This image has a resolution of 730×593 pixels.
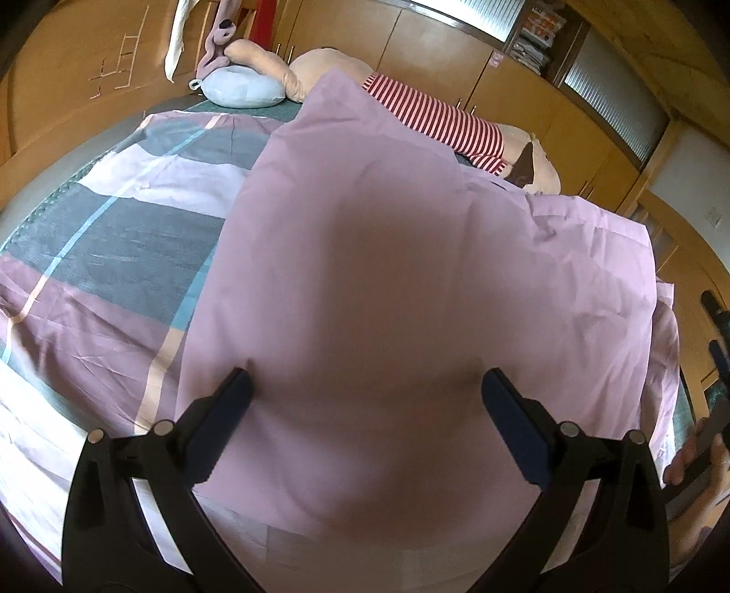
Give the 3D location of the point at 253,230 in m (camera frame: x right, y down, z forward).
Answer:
(-0.055, -0.030, 0.130)

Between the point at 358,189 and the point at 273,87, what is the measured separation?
706mm

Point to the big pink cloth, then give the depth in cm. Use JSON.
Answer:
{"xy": [411, 274], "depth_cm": 13.4}

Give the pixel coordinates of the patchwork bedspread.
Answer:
[114, 256]

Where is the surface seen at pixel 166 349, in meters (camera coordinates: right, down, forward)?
(-0.156, 0.047, 0.177)

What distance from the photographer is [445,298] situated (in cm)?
13.2

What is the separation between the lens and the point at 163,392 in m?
0.153

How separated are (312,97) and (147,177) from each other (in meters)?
0.310

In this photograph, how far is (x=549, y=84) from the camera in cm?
73.0

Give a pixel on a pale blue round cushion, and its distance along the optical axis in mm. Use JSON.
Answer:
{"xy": [242, 91], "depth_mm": 528}

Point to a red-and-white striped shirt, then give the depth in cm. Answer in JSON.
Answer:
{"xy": [434, 119], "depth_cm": 75.3}

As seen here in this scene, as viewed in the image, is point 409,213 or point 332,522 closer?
point 332,522

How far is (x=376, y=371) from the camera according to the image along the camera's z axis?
11.8cm

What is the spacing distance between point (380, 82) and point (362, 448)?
0.952m

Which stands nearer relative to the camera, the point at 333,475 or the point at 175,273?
the point at 333,475

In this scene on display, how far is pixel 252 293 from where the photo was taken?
121 mm

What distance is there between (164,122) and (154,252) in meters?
0.418

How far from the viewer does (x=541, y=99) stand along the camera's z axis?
78.8 cm

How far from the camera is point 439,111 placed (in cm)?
75.4

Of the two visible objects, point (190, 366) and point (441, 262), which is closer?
point (190, 366)

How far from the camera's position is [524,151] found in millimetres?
744
